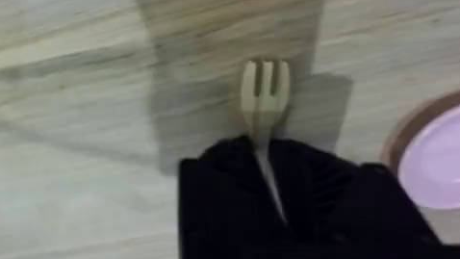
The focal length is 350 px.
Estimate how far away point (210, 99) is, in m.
0.193
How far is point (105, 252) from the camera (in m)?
0.253
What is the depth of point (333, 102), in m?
0.195
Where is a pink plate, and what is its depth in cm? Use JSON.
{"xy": [449, 151], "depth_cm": 20.8}
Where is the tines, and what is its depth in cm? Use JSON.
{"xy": [265, 90], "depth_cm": 18.7}
